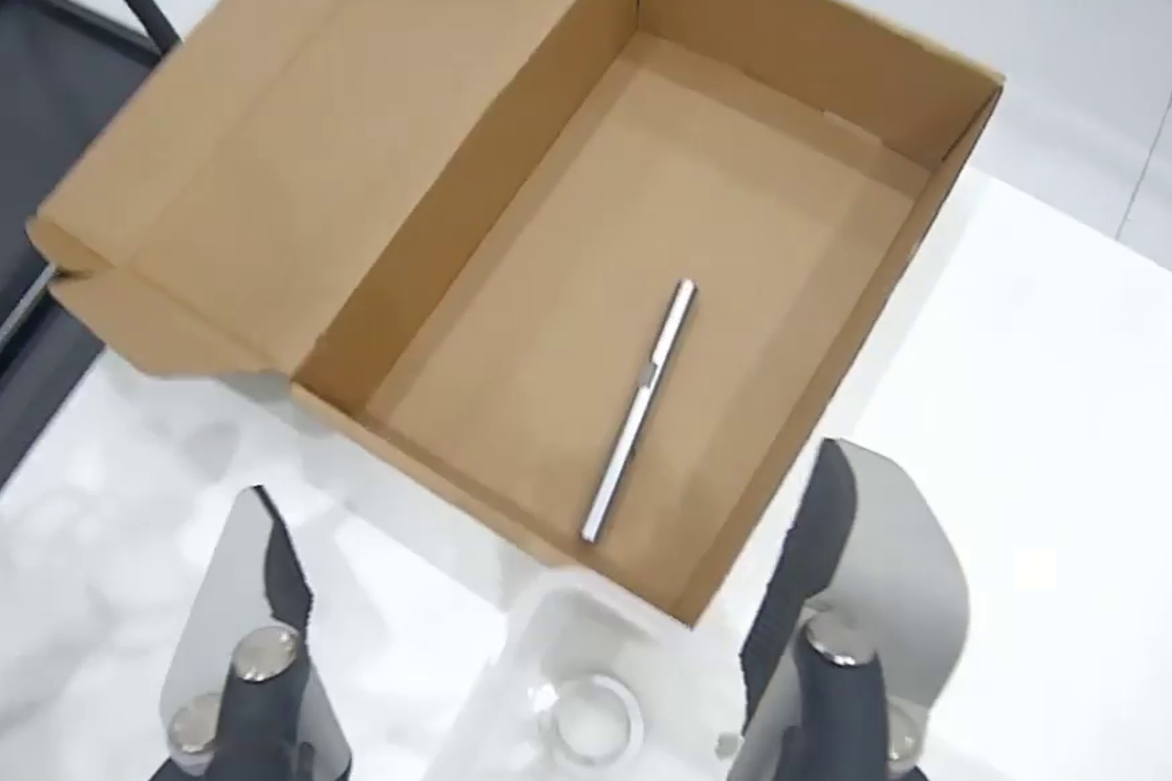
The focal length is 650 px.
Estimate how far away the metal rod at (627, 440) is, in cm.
35.0
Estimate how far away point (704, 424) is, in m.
0.347
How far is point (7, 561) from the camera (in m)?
0.356
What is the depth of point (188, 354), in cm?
29.2
